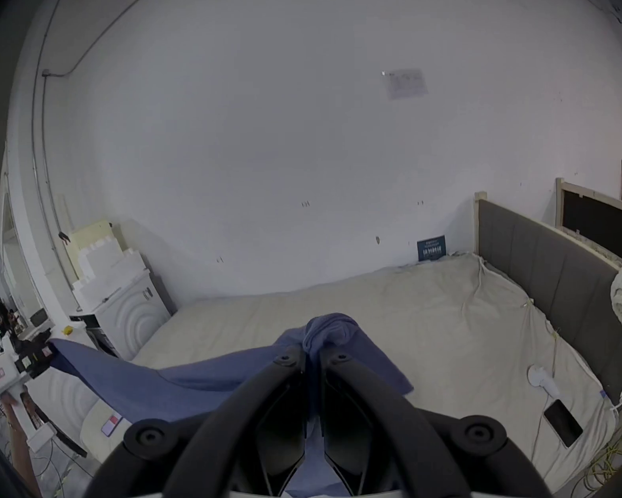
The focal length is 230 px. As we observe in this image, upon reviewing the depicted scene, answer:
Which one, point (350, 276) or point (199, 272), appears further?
point (199, 272)

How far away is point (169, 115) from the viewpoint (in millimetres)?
1060

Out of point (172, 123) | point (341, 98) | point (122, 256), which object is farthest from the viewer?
point (122, 256)

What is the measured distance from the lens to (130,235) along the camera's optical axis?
4.668 feet

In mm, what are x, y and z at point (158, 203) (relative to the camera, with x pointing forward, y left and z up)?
(1290, 1034, 302)

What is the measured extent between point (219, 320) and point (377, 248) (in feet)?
3.225

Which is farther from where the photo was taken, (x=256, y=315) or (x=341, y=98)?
(x=256, y=315)

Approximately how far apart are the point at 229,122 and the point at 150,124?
2.058ft

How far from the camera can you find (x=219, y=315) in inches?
48.74

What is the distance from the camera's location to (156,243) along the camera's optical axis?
1.408m

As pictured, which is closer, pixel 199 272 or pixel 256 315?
pixel 256 315

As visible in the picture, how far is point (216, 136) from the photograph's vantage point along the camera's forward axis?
3.585 feet

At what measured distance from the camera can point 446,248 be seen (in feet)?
3.824

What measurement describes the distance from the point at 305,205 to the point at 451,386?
1036mm

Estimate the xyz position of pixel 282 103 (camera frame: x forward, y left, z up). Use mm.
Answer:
(996, 150, 742)

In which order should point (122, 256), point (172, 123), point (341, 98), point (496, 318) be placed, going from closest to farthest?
point (496, 318), point (341, 98), point (172, 123), point (122, 256)

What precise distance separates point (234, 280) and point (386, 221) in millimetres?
1004

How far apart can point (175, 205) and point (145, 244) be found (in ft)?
1.615

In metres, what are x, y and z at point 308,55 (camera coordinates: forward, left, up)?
(0.877, 0.021, 0.992)

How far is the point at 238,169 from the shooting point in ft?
3.785

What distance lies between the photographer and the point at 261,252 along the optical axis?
1321 mm

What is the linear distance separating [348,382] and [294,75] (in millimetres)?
1270

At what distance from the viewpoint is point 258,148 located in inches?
43.28
